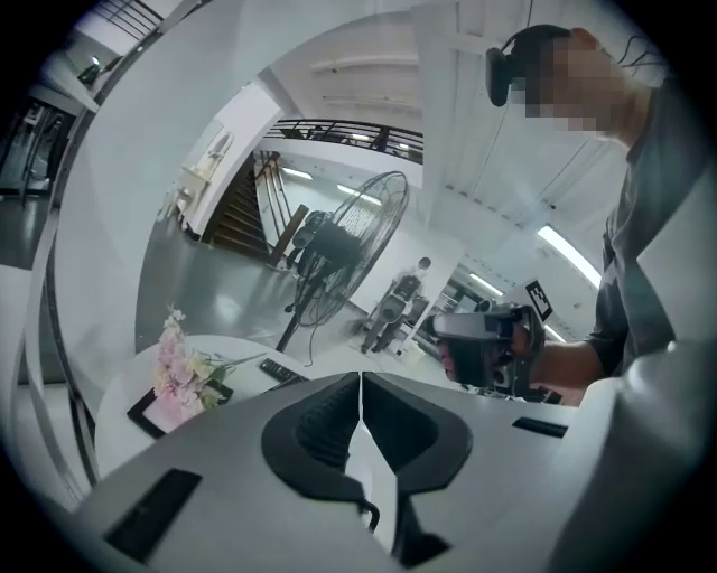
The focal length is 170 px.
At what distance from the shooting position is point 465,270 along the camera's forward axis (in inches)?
149.17

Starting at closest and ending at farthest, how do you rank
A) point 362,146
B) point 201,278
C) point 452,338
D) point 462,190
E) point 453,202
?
point 452,338, point 201,278, point 462,190, point 453,202, point 362,146

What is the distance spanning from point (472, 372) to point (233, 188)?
2889mm

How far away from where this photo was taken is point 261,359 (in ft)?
1.27

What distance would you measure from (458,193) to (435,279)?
172.4cm

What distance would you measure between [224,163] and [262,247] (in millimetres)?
1728

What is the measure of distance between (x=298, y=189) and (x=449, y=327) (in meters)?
5.31

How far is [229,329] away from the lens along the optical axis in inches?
41.51

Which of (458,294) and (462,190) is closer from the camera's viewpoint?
(462,190)

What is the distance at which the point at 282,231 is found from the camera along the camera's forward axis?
323.4cm

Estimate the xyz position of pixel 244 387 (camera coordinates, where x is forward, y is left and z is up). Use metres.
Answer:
(0.272, 0.225, -0.201)

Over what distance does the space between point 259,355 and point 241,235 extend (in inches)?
120.59

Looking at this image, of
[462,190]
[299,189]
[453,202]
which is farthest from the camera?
[299,189]

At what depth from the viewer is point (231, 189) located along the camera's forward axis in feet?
5.92

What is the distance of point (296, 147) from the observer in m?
3.29

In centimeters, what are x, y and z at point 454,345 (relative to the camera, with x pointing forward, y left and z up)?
(17.1, -10.9, -6.6)

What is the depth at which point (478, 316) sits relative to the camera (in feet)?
0.52

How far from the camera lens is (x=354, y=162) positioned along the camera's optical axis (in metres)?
2.78

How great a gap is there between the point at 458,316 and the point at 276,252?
3412mm

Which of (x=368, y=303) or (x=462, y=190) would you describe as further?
(x=368, y=303)

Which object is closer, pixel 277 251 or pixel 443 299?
pixel 277 251

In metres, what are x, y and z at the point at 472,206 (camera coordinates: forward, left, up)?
(2.231, -1.820, 1.286)

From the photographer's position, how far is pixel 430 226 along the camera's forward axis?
3.37m
